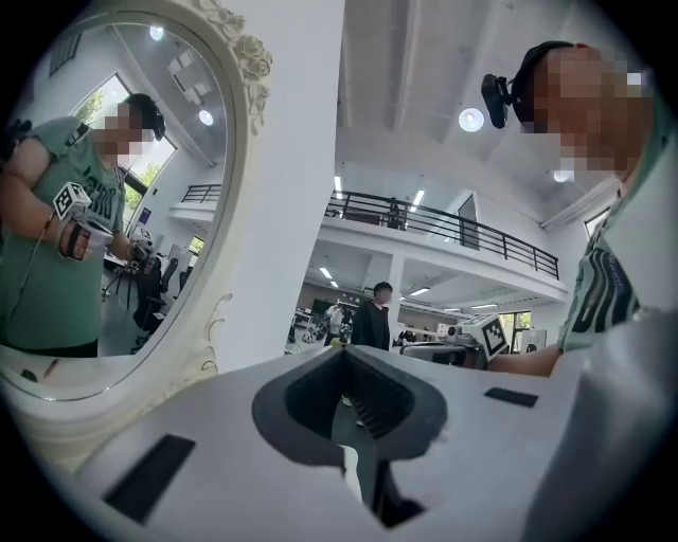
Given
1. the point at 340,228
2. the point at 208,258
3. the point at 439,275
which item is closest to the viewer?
the point at 208,258

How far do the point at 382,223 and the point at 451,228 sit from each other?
1627mm

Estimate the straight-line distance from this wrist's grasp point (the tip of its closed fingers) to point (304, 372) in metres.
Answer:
0.05

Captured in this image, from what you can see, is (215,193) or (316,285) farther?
(316,285)

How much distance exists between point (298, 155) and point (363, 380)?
618 millimetres

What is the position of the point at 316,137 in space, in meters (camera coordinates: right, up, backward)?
(-0.106, 0.555, -0.556)

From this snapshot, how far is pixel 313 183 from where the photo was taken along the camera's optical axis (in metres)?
0.69

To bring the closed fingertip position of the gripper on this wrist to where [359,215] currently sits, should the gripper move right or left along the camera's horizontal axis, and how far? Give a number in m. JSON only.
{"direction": "right", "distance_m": 0.369}

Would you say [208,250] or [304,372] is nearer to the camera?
[304,372]

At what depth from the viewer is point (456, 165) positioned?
3315 mm

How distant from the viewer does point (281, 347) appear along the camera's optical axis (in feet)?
2.55

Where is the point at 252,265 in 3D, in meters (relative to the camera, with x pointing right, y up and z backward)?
(-0.238, 0.010, -0.397)

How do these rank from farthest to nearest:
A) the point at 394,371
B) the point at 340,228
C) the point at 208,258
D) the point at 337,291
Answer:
the point at 337,291 → the point at 340,228 → the point at 208,258 → the point at 394,371

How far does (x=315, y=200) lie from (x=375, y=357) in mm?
830

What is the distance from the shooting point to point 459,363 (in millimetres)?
195

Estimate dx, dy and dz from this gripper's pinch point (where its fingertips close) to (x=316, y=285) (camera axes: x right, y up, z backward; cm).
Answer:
(-90.7, -53.7, -552.4)

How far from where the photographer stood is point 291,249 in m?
0.65

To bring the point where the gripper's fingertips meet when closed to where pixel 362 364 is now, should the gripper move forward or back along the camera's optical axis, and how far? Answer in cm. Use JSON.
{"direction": "back", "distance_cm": 2.4}

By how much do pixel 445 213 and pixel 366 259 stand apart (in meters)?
2.11

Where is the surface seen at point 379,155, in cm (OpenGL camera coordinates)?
(103.5, 308.2, -373.2)

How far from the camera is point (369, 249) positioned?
2.84m

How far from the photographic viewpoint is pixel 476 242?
296.2 cm

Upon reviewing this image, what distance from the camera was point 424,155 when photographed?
135.28 inches

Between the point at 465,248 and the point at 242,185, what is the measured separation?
355.0cm

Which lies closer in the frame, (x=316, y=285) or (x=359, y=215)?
(x=359, y=215)

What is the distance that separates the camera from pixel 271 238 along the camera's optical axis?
18.25 inches

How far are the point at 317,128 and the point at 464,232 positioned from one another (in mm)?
3833
